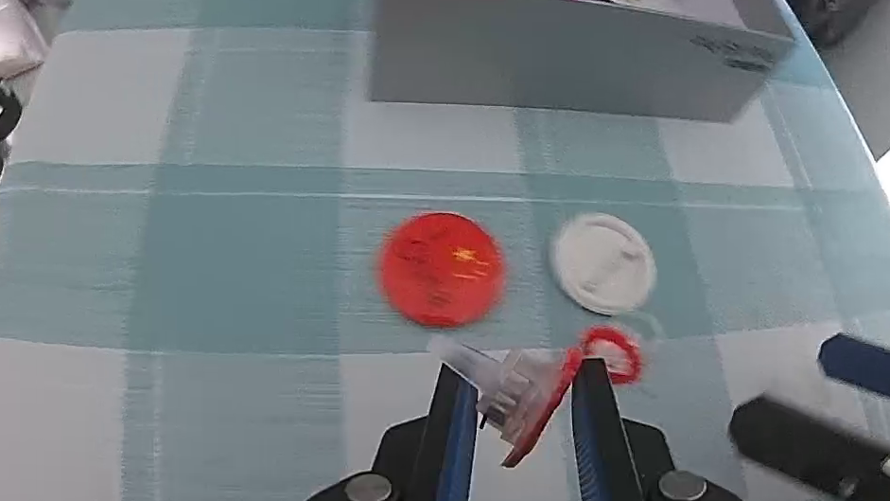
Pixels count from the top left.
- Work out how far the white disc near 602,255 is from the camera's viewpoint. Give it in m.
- Approximately 0.225 metres.
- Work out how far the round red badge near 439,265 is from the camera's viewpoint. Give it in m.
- Approximately 0.199 metres.
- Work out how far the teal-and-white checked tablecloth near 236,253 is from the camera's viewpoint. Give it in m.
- Approximately 0.186 metres.
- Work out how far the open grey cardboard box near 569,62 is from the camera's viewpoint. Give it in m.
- Approximately 0.229 metres.
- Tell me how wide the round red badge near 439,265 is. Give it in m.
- It measures about 0.045 metres.
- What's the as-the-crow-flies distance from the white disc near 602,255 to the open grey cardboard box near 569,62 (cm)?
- About 7.9 centimetres, straight-line.
